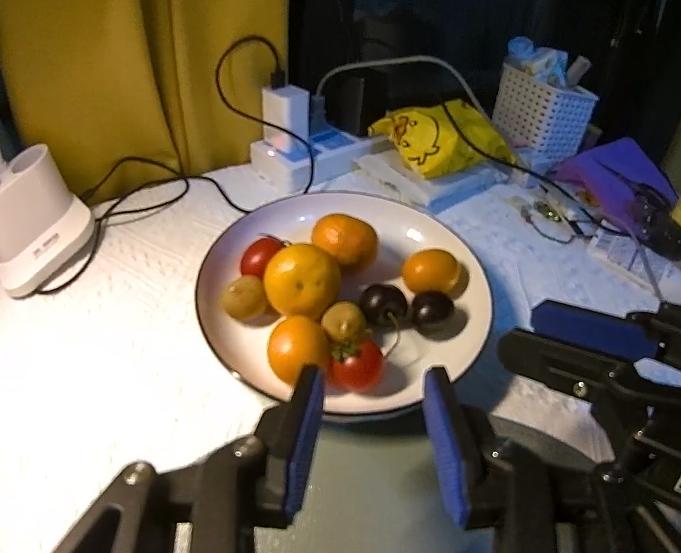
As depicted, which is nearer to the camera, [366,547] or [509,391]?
[366,547]

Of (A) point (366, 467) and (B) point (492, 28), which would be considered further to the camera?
(B) point (492, 28)

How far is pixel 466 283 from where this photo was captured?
0.231 metres

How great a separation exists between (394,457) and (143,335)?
0.165m

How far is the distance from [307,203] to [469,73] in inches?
18.45

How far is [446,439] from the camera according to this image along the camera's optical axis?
0.267 feet

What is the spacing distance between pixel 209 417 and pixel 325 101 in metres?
0.313

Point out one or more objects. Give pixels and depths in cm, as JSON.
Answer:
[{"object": "white plate", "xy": [457, 247], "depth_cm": 24.7}]

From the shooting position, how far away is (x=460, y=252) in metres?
0.245

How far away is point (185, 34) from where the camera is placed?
0.800 ft

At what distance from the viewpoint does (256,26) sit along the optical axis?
10.22 inches

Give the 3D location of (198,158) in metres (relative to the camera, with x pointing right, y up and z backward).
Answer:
(-0.143, 0.118, -0.341)

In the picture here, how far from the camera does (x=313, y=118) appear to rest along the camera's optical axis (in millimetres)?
353

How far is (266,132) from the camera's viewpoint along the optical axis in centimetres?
33.9

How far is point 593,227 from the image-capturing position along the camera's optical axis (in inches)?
12.21

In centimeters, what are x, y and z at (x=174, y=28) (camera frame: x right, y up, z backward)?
(-14.1, 20.3, -23.4)

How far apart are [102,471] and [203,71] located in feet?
1.012

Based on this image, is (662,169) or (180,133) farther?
(662,169)
